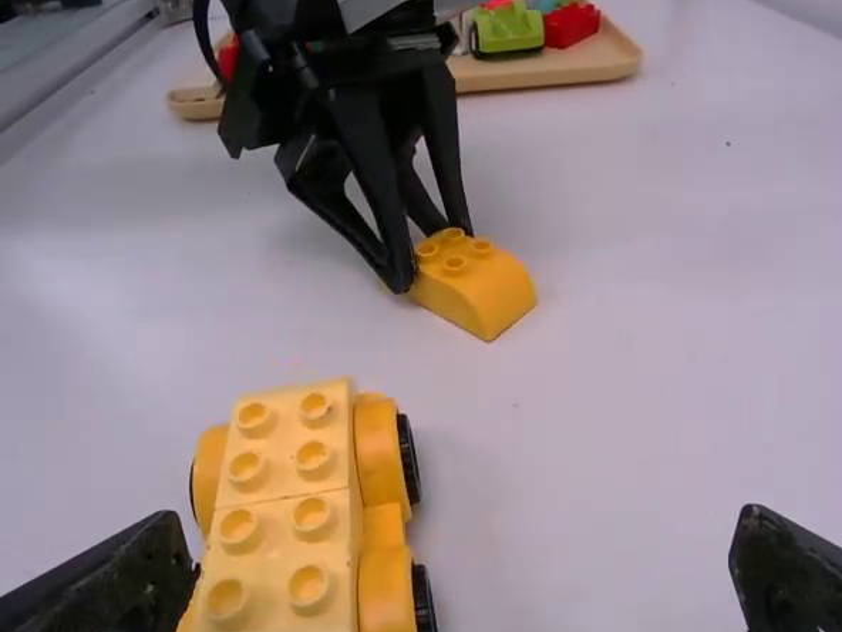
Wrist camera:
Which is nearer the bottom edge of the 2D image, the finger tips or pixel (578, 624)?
pixel (578, 624)
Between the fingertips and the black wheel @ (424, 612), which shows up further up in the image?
the fingertips
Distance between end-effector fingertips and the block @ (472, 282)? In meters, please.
0.139 meters
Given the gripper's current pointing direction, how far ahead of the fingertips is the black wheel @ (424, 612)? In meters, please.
0.011 meters
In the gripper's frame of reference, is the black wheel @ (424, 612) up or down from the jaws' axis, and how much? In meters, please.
0.033 meters down
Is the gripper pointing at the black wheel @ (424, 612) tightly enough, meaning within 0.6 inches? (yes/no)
no
